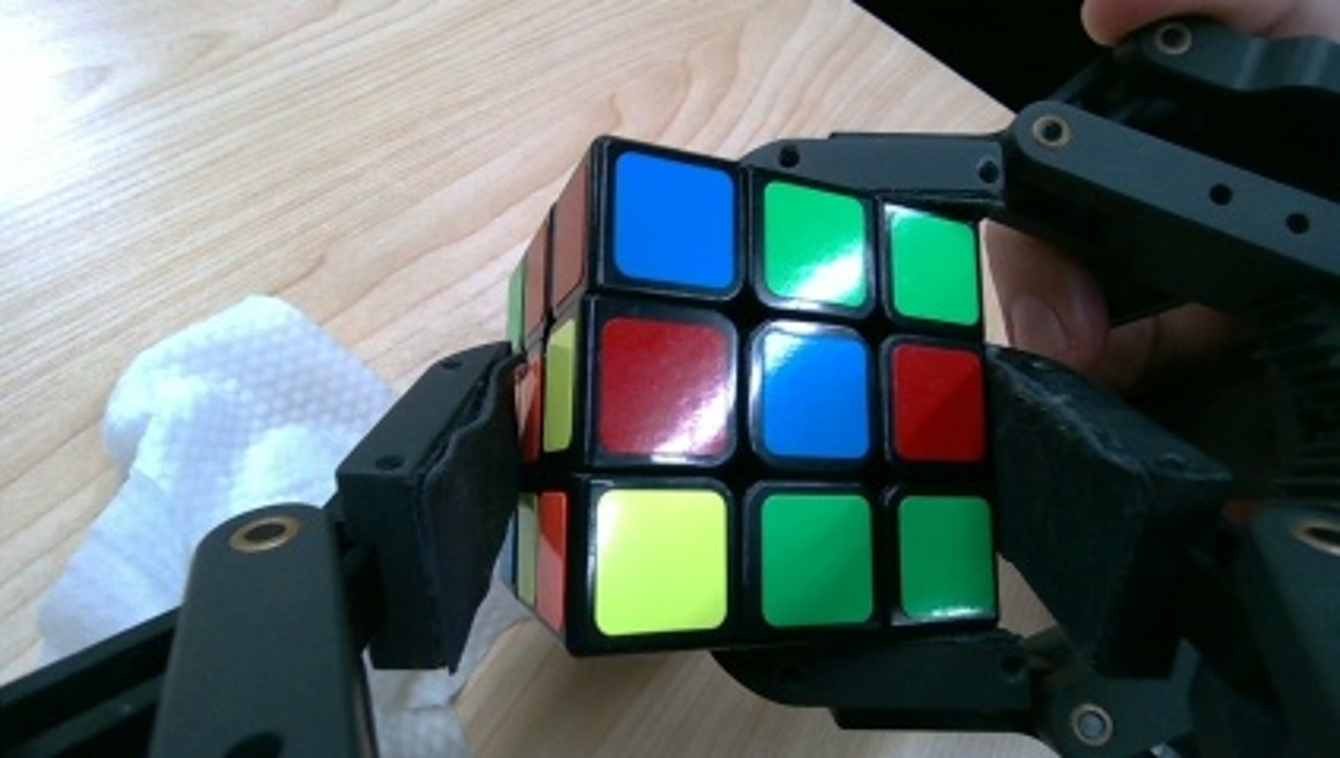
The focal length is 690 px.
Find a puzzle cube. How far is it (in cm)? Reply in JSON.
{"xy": [747, 307], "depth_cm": 8.1}
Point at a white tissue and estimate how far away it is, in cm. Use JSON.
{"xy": [244, 405], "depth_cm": 16.1}
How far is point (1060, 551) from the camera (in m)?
0.072
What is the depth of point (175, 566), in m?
0.141
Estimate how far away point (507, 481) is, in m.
0.090
